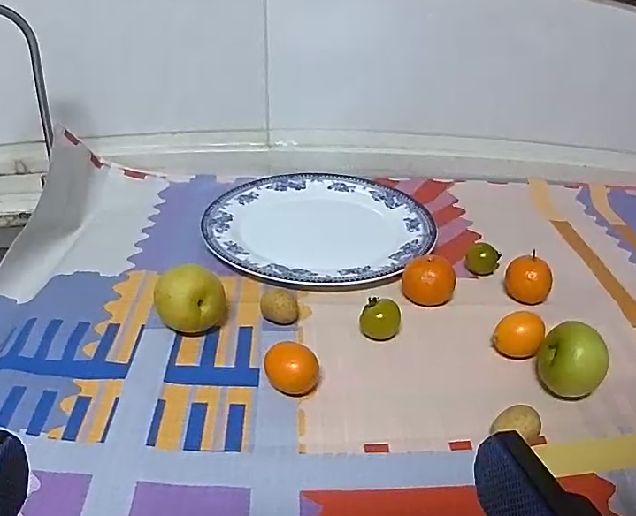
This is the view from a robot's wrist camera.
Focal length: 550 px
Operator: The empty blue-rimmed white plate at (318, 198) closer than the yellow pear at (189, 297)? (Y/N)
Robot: N
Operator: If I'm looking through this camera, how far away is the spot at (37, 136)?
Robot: 57.3 cm
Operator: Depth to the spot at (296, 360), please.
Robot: 31.5 cm
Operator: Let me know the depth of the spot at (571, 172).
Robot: 60.7 cm
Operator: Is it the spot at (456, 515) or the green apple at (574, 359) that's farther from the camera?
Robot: the green apple at (574, 359)
